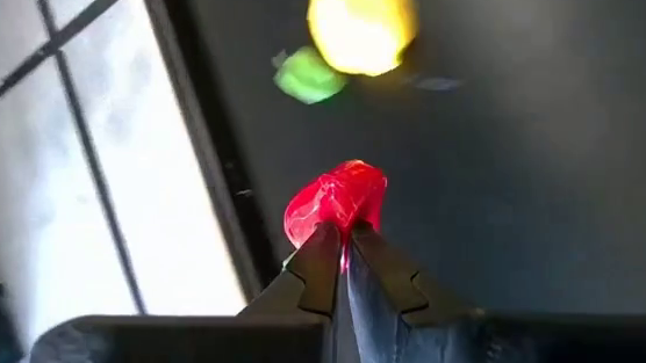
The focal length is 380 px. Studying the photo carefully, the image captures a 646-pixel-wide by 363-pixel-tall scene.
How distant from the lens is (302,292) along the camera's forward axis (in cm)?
6.5

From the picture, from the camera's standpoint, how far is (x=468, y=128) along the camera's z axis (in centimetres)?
22.2

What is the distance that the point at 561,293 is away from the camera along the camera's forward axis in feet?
0.701

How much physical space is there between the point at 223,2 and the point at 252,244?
0.184 m

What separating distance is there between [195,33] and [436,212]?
22.7 cm

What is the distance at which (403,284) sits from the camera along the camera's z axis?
0.069 meters

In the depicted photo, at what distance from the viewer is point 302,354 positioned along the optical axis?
0.035 metres

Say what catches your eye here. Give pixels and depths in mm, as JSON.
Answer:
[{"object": "yellow lemon-like fruit", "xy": [363, 16], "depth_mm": 194}]

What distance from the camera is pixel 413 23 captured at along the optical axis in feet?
0.743

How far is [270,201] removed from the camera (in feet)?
0.932

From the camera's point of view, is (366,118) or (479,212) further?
(366,118)

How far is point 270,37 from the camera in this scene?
26.6cm

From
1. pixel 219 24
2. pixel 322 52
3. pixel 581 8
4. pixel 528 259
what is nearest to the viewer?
pixel 581 8

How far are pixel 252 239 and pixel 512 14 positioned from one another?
0.222 m

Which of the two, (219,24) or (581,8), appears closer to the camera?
(581,8)

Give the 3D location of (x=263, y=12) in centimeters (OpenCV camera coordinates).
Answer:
(-4.3, -12.2, 26.6)

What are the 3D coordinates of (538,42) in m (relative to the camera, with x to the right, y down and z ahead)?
(0.115, -0.075, 0.202)

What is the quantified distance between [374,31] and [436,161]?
0.086 meters
